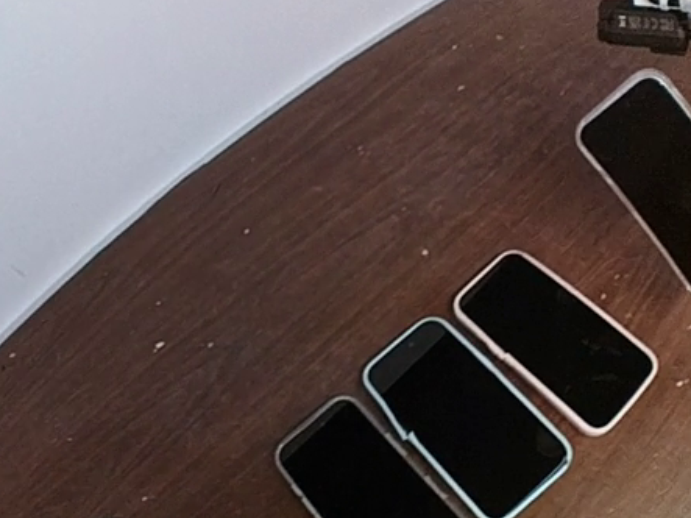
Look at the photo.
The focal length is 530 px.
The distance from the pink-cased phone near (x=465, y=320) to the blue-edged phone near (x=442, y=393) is 0.06 metres.
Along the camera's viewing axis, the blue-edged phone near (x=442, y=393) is 0.36 metres out.
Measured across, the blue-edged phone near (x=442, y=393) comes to 0.08 metres.
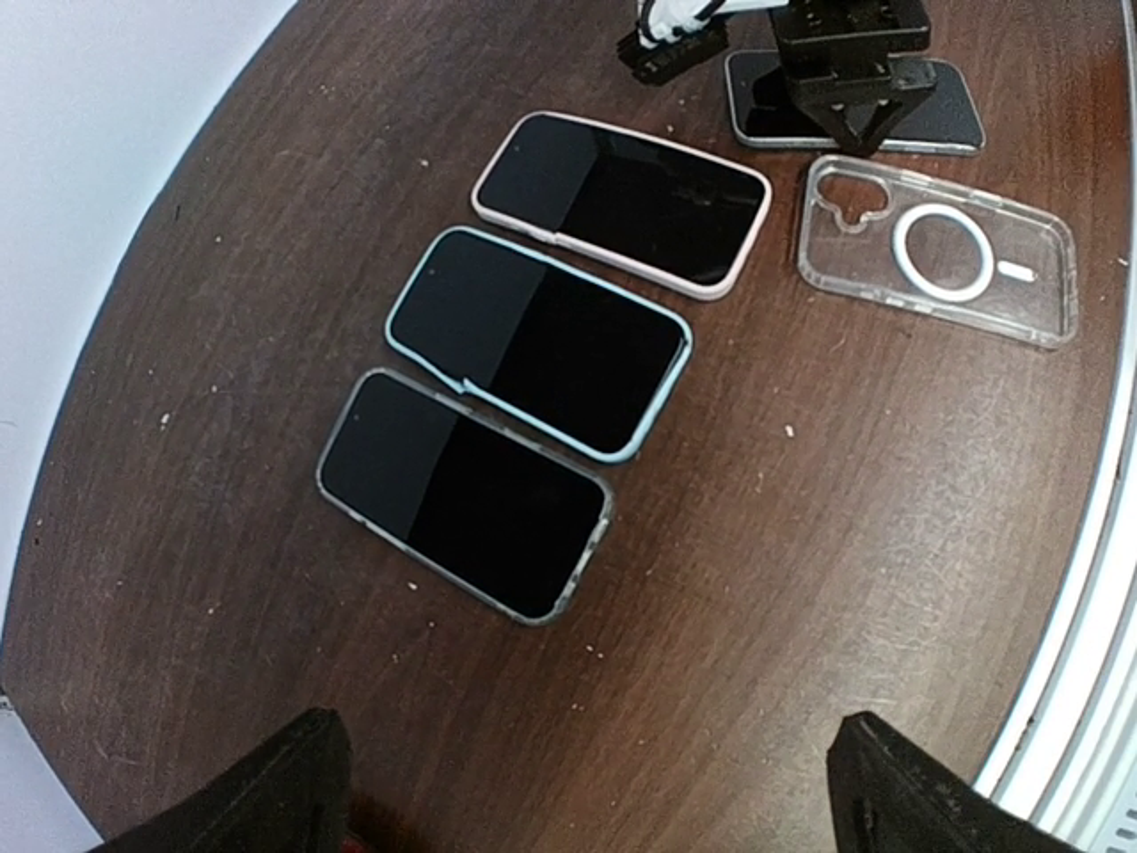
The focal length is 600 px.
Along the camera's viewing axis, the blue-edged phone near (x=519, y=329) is 0.29 metres out.
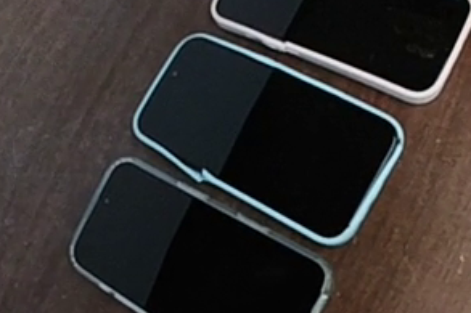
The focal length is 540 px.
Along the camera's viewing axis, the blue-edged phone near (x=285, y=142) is 0.29 metres out.
